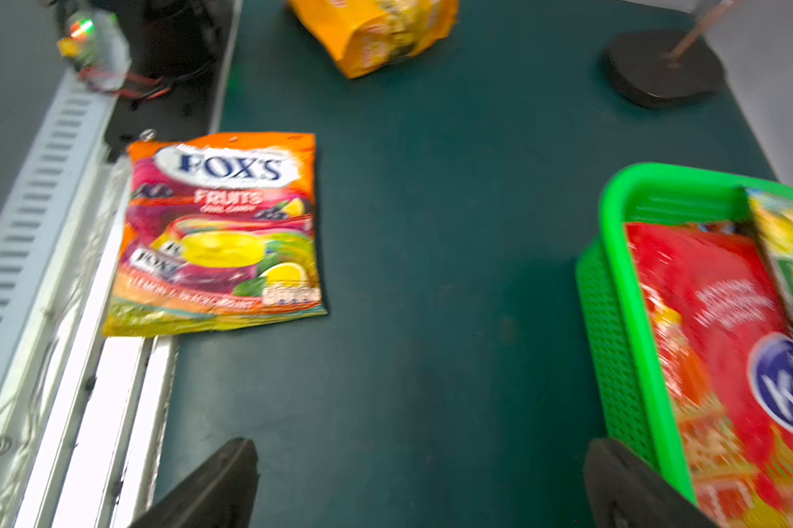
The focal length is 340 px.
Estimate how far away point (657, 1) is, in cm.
59.9
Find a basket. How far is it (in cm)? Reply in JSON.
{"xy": [659, 193], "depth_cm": 30.3}
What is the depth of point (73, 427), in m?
0.222
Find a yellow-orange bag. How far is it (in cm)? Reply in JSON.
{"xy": [376, 12], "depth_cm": 36.7}
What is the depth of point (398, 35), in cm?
39.1
